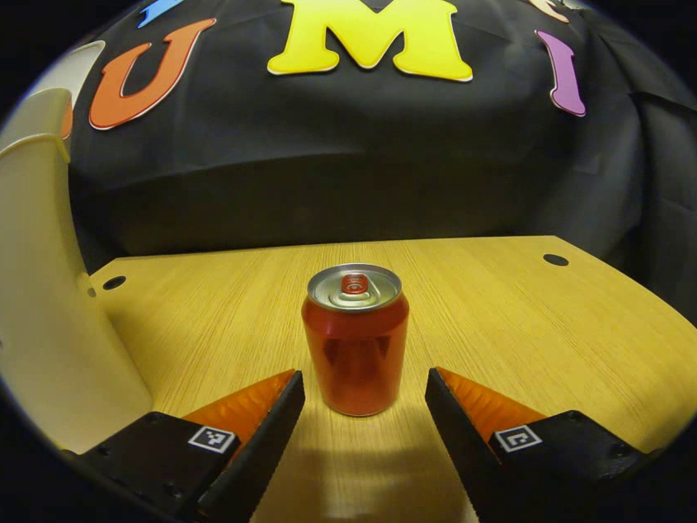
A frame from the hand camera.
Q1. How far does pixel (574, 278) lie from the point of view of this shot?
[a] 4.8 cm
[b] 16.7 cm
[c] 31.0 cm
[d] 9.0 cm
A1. c

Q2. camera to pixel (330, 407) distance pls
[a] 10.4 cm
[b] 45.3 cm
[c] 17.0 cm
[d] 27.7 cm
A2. c

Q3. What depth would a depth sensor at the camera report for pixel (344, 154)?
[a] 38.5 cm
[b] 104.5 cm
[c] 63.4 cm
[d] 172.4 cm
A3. a

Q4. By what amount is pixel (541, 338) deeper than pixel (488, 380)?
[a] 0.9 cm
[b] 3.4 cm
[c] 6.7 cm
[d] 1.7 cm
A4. b

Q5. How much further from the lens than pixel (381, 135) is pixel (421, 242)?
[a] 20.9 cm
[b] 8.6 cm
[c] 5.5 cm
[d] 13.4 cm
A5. b

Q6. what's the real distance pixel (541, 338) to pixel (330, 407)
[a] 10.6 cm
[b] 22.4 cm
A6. b

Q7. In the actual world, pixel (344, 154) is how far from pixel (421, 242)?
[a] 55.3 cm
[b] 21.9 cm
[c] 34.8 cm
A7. b

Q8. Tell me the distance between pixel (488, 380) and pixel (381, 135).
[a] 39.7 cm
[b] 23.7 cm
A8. a

